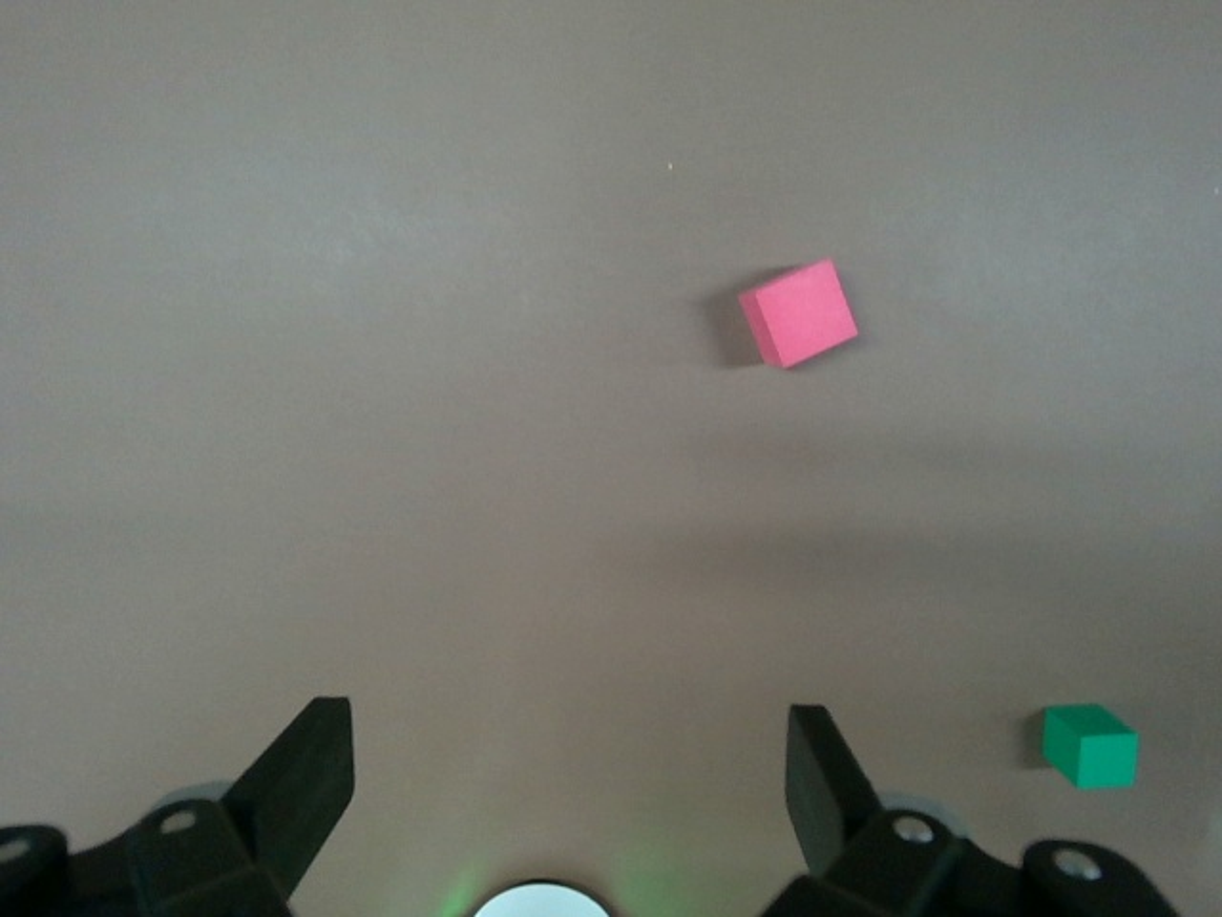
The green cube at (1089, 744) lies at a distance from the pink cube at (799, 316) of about 17.6 in.
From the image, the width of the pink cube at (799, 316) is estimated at 2.7 in.
